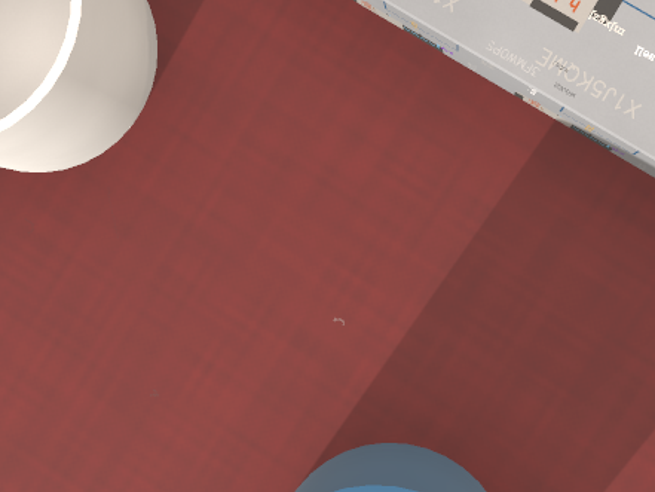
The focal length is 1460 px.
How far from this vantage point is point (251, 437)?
50.4cm

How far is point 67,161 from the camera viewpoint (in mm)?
493

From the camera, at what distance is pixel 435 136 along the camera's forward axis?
0.50m

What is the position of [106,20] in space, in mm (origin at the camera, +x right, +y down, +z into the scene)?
(-66, -67, 433)

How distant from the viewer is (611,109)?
0.45 m

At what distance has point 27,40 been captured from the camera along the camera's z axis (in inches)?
19.99

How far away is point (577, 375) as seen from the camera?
19.46 inches

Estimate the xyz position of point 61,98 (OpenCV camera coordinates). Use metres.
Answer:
(-0.076, -0.042, 0.419)

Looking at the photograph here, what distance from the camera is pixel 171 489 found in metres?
0.51

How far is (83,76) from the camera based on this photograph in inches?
16.73

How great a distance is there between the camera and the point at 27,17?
1.666 ft
